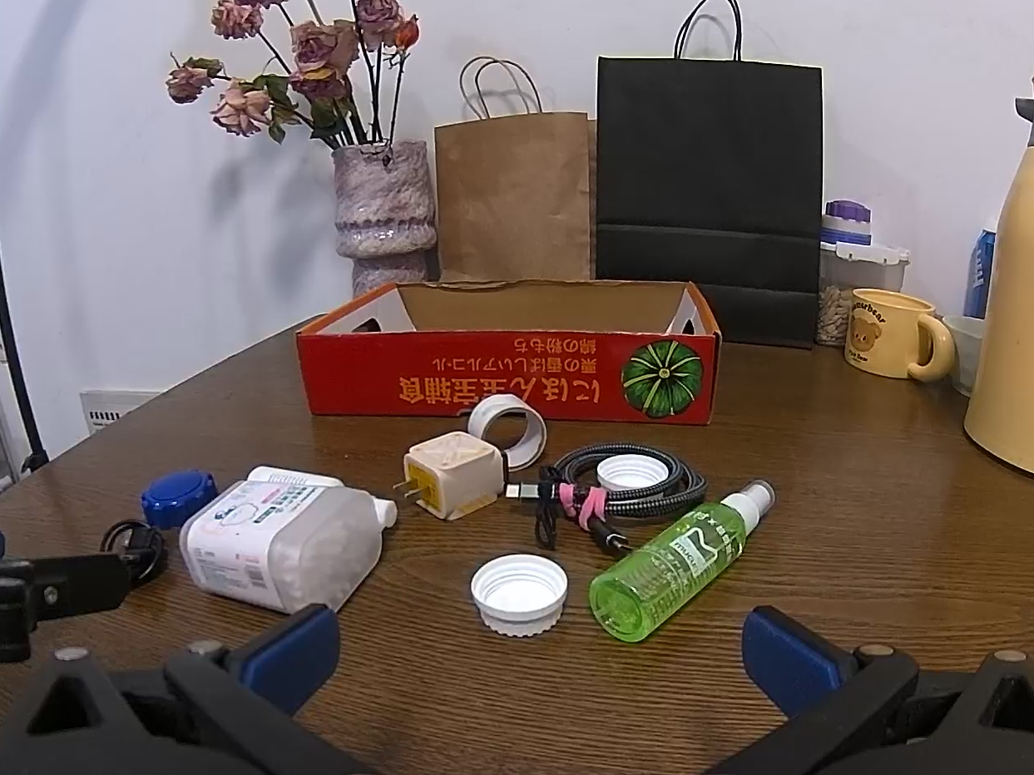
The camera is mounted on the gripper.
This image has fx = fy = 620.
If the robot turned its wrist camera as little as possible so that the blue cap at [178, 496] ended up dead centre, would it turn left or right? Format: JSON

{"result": "left"}

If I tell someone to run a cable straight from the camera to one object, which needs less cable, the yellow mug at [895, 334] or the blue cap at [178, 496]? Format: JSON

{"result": "the blue cap"}

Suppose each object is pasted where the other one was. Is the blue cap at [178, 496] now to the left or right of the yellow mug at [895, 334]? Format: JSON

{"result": "right"}

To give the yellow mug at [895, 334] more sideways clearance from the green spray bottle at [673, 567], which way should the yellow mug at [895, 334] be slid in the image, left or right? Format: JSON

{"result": "right"}

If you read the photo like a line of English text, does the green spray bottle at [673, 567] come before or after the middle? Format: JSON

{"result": "after"}

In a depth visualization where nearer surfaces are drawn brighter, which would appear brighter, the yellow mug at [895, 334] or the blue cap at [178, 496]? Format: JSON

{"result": "the blue cap"}

